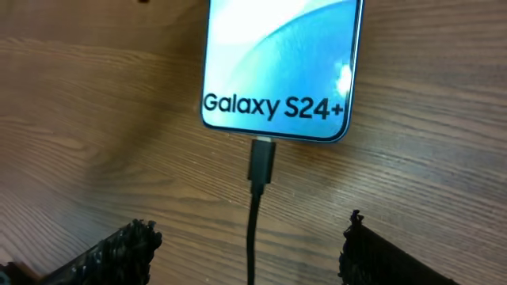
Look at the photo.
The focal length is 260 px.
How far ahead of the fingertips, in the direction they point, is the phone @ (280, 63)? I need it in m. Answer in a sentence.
Along the gripper's pointing direction, the phone @ (280, 63) lies ahead of the fingertips by 0.046 m.

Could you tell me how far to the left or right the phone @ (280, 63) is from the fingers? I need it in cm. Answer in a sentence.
Seen from the wrist camera, the phone @ (280, 63) is offset from the fingertips by 1.3 cm right.

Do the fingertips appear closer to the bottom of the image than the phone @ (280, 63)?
Yes.

